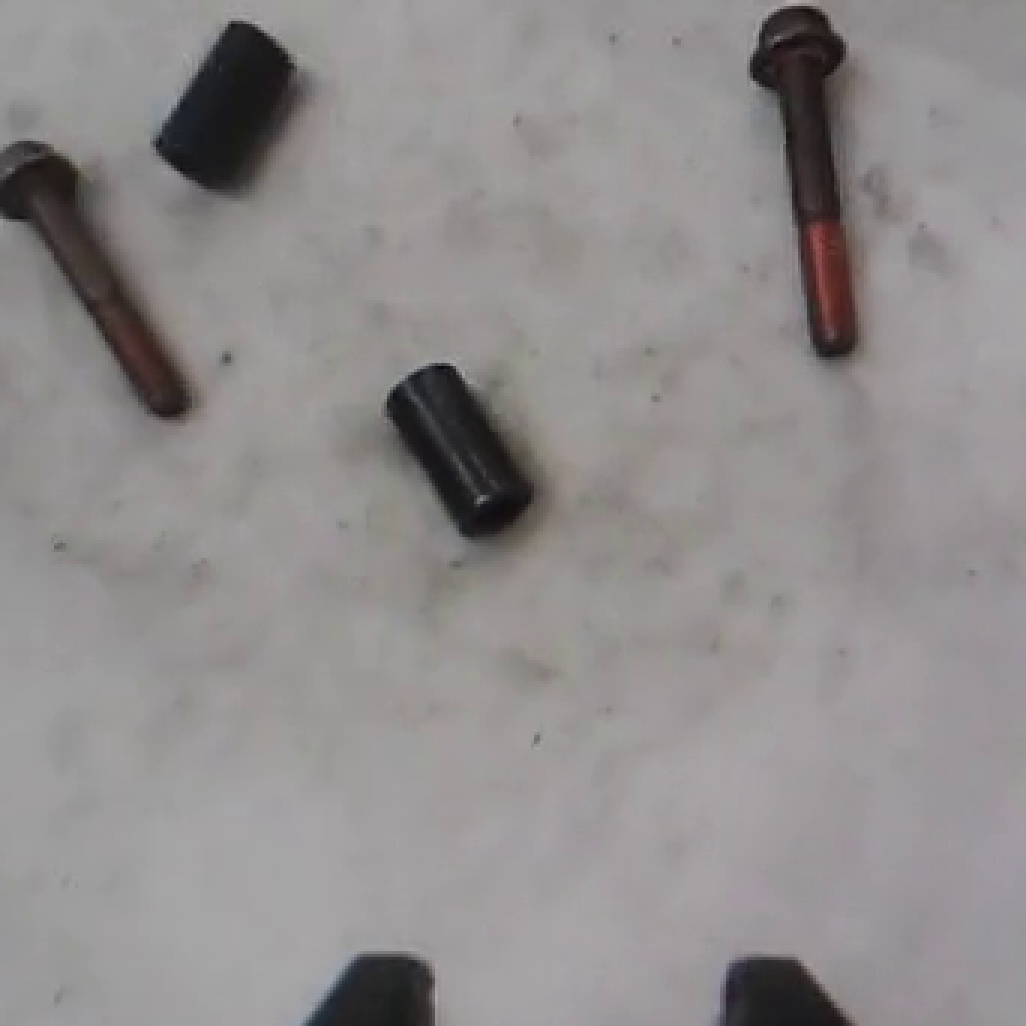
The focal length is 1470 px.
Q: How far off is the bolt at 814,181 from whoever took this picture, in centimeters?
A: The camera is separated from the bolt at 814,181 by 31 cm.
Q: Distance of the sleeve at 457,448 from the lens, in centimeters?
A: The camera sees the sleeve at 457,448 at a depth of 30 cm.
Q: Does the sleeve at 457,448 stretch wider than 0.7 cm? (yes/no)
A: yes
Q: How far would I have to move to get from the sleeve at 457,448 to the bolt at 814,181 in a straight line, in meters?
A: A string stretched from the sleeve at 457,448 to the bolt at 814,181 would measure 0.09 m.
